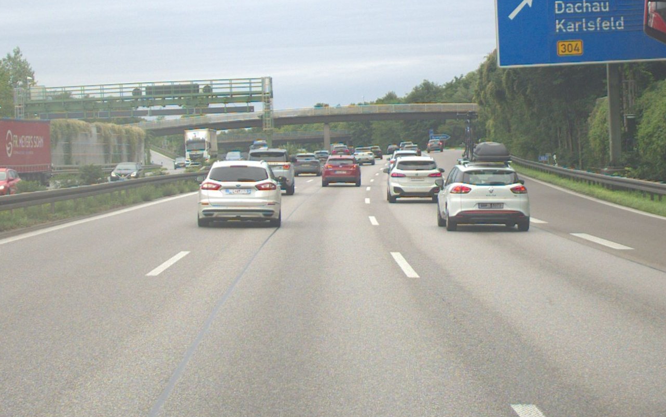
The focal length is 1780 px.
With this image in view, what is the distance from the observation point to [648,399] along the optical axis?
11.7m

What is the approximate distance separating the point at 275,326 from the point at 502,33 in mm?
58124

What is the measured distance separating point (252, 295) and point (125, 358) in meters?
6.42

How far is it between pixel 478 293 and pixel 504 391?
862cm

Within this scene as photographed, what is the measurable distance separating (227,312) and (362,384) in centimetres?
574

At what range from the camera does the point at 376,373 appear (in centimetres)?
1283

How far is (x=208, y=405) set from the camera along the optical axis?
1112cm

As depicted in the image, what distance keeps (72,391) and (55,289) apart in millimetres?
9215

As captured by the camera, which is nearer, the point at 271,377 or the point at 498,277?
the point at 271,377

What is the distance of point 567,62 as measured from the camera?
72.9m

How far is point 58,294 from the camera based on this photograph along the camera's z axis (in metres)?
20.0

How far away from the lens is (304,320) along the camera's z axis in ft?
55.6

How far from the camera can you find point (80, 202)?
150 feet

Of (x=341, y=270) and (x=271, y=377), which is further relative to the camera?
(x=341, y=270)

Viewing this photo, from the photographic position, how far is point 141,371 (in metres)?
12.9

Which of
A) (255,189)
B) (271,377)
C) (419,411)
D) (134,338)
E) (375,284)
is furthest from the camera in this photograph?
(255,189)

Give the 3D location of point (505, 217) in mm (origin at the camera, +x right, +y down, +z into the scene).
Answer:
(3452, 174, 35585)

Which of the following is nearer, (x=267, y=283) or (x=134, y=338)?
(x=134, y=338)

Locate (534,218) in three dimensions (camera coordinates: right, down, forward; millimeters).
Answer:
(4012, 209, 35483)

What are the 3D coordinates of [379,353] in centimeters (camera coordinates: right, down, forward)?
(38, 115, 1422)

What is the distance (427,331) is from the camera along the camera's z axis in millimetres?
16053

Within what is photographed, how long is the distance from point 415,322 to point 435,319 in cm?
59

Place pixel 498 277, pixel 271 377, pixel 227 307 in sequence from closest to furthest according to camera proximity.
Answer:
pixel 271 377, pixel 227 307, pixel 498 277
